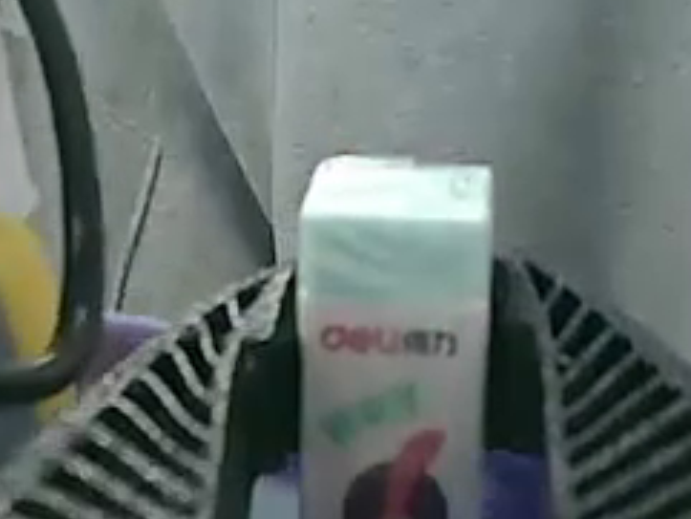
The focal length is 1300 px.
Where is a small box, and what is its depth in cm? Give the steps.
Position in the image: (399, 388)
Endpoints: (299, 401), (485, 401)
Size in the image = 485 - 299 = 186 px
Real size: about 1.8 cm
Distance = focal length * real size / size in the image = 1300 * 1.8 / 186 = 12.6 cm
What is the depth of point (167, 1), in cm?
70.3
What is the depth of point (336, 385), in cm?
12.7
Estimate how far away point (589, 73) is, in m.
0.601
